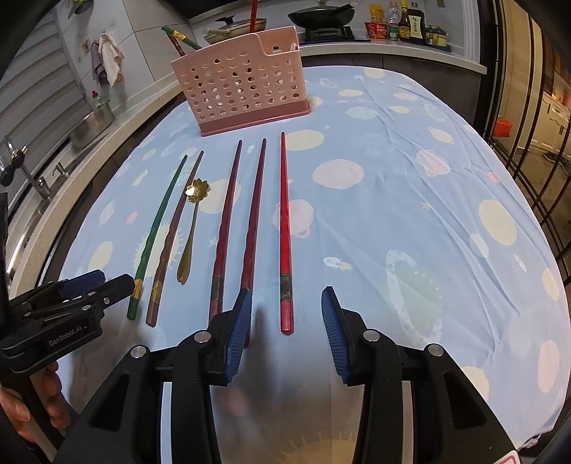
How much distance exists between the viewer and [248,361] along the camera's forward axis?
12.1cm

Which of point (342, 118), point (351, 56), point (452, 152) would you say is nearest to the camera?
point (452, 152)

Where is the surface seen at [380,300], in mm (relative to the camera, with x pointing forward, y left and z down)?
(128, -59, 38)

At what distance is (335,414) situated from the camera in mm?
93

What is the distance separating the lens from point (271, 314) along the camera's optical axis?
138mm

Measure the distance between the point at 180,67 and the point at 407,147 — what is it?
323 millimetres

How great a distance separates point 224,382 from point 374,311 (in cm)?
9.8

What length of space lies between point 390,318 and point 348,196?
0.11m

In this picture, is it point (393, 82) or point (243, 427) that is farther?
point (393, 82)

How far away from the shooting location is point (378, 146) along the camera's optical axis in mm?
217

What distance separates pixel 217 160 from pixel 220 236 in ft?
0.42

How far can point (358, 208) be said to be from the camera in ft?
0.57

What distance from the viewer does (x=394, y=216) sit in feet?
0.53

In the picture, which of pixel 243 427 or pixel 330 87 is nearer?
pixel 243 427

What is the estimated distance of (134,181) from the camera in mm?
292

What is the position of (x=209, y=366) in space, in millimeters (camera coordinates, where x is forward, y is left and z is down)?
(66, 27, 45)

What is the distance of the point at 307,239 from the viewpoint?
0.544 feet

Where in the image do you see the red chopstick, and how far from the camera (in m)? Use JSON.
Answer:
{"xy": [284, 232], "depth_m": 0.172}
